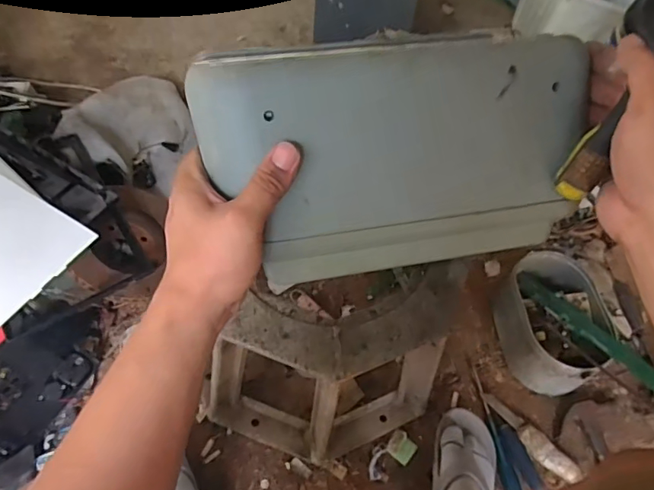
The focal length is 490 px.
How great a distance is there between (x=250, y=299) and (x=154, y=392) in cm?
36.1

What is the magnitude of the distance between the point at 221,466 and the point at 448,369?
45.8cm

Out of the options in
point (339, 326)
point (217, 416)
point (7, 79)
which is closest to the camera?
point (339, 326)

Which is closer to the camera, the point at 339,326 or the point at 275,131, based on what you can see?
the point at 275,131

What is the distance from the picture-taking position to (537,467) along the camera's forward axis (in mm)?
863

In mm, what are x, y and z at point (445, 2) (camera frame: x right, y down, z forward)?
(391, -804, 1613)

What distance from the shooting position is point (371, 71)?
0.989ft

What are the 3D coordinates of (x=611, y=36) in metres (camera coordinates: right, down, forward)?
(0.658, -0.481, 1.124)

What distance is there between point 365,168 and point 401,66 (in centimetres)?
6.7

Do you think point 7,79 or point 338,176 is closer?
point 338,176

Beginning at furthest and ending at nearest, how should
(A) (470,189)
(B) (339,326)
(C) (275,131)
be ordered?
(B) (339,326)
(A) (470,189)
(C) (275,131)

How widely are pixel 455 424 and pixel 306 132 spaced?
28.81 inches

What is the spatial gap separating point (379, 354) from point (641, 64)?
1.365ft

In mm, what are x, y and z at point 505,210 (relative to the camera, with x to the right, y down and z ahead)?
(131, -25, 357)

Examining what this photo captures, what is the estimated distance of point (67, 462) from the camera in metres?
0.243

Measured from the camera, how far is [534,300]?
0.955m

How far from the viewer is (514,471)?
85.0 centimetres

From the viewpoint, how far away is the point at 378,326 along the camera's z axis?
0.618 m

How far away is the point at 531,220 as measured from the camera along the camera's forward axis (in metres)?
0.368

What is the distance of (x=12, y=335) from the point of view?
76.5 centimetres

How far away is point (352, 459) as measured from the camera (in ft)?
2.836

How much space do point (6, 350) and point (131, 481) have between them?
710mm

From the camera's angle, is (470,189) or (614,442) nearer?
(470,189)
